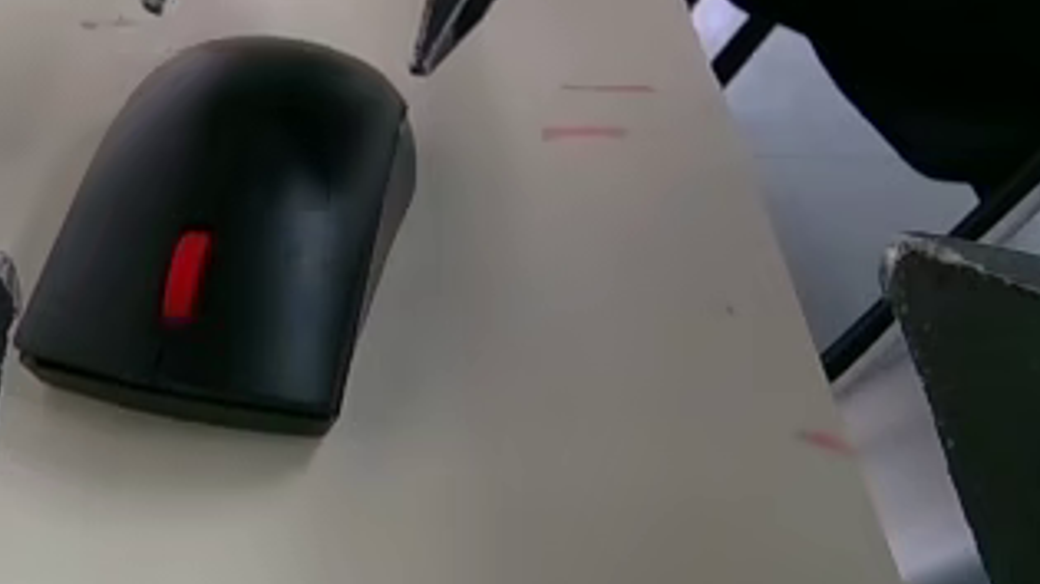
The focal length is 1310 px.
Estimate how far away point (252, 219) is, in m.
0.235
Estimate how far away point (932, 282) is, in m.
0.098
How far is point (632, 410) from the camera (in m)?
0.236
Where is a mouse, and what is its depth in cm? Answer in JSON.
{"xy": [222, 242], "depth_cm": 23.2}
